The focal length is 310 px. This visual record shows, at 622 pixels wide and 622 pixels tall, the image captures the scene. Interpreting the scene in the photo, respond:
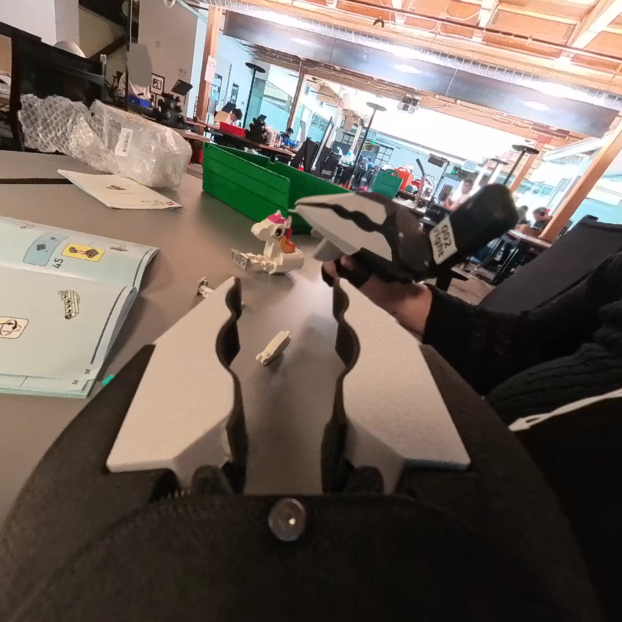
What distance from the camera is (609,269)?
0.995 feet

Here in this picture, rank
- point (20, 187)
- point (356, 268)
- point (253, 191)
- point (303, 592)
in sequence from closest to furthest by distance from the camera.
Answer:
1. point (303, 592)
2. point (356, 268)
3. point (20, 187)
4. point (253, 191)

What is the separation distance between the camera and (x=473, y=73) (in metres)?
4.798

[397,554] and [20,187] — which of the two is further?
[20,187]

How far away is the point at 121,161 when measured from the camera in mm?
547

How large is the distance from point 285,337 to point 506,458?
0.207m

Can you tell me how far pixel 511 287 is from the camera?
999 millimetres

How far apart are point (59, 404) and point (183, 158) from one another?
569mm

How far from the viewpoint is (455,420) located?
0.074 m

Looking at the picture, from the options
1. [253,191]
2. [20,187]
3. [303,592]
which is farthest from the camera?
[253,191]

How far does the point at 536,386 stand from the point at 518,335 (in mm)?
148

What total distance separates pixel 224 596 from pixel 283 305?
0.316m

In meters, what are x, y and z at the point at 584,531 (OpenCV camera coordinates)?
(0.128, 0.104, 0.154)

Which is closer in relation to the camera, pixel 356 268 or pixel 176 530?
pixel 176 530

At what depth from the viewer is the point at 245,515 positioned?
0.050m

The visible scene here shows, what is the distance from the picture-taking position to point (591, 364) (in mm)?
224

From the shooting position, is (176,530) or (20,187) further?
(20,187)

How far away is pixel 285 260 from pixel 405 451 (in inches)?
14.10

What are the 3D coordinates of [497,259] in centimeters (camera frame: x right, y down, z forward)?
(286.3, -81.0, 497.2)

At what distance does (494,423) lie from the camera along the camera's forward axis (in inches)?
2.89

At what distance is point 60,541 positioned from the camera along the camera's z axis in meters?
0.048

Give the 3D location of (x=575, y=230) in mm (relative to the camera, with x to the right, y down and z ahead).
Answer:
(779, -241, 967)

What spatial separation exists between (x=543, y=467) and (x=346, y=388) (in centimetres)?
17.5
